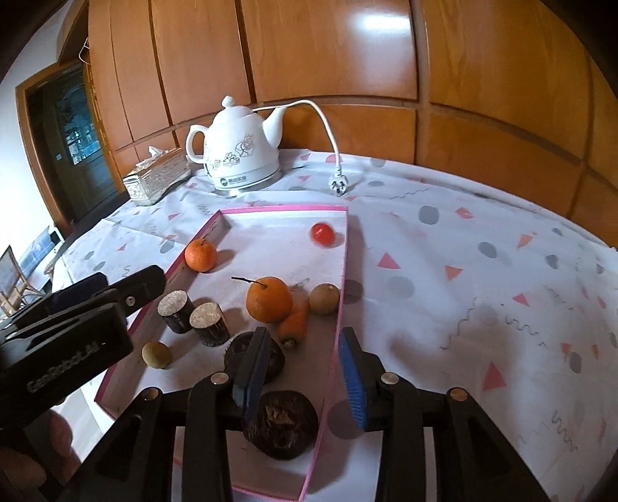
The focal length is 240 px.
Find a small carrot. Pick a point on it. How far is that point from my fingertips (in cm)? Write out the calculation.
Where the fingertips would meet: pixel (305, 335), depth: about 12.9 cm
Small carrot: pixel (292, 328), depth: about 18.4 cm
Ahead = object depth - fingertip depth = 18.4 - 12.9 = 5.5 cm
Right of the fingertips: about -0.9 cm
Down from the fingertips: about 1.0 cm
Distance = sqrt(ahead^2 + right^2 + down^2) = sqrt(5.5^2 + (-0.9)^2 + 1.0^2) = 5.7 cm
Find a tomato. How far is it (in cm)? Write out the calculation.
Position in the image: (323, 234)
Edge pixels: (310, 234), (334, 234)
Apparent size = 334 - 310 = 24 px
Physical size: about 2.7 cm
Depth = focal length * physical size / apparent size = 240 * 2.7 / 24 = 27.0 cm
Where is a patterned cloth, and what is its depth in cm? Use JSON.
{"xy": [473, 288], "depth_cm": 21.1}
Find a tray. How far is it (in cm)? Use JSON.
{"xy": [256, 241], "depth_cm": 29.7}
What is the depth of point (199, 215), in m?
0.377
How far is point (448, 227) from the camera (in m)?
0.282
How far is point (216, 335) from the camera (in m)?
0.184
